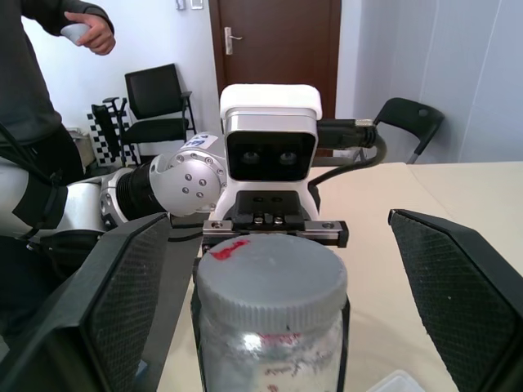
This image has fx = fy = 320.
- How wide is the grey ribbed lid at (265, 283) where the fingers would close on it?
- 3.9 cm
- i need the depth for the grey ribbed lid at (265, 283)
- 8.0 cm
